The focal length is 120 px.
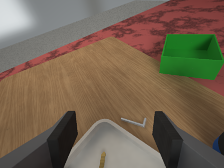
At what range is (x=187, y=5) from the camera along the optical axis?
0.53 meters

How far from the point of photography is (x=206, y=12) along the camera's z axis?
1.406 feet

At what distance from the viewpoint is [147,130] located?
161 millimetres

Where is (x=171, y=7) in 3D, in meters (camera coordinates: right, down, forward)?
(0.292, -0.371, 0.547)

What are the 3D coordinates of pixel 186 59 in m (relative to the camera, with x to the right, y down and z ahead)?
(0.129, -0.042, 0.195)

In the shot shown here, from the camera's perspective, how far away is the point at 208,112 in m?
0.16

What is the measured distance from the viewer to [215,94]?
0.18m

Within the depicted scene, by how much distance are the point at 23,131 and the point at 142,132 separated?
0.632 feet

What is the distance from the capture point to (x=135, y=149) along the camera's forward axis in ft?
0.48

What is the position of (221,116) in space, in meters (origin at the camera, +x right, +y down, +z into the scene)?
(0.151, 0.044, 0.156)

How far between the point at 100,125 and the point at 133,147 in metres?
0.05

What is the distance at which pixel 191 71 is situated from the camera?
0.21 meters

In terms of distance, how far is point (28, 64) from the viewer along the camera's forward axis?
37.6cm

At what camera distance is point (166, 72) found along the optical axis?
230 mm

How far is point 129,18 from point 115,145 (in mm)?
553

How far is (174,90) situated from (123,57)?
0.15 m

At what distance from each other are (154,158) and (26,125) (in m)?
0.21
